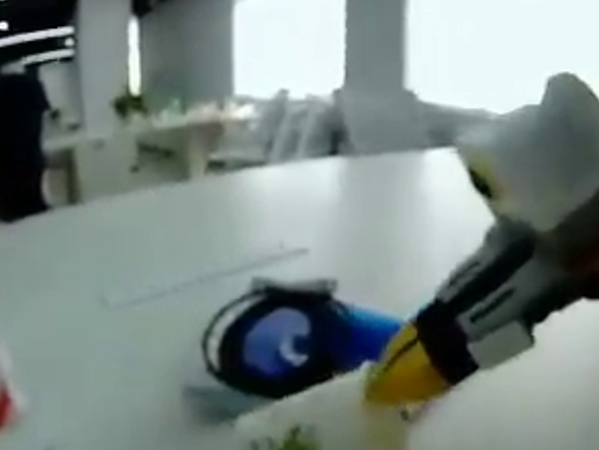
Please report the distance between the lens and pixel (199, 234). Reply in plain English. Pixel (199, 234) has a depth from the camera of 71.0 centimeters.
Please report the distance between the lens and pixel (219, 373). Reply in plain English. Pixel (219, 373) has a depth from the camera of 32.4 centimeters.
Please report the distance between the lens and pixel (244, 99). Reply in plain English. Pixel (244, 99) has a depth from the camera of 401.3 centimeters.
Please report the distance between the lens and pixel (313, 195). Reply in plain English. Pixel (313, 195) has a depth from the camera of 94.3 centimeters.
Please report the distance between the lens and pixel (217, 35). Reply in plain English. Pixel (217, 35) has a depth from the camera of 464.2 centimeters.
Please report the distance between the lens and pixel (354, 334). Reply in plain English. Pixel (354, 334) has a depth from the camera of 34.6 centimeters.
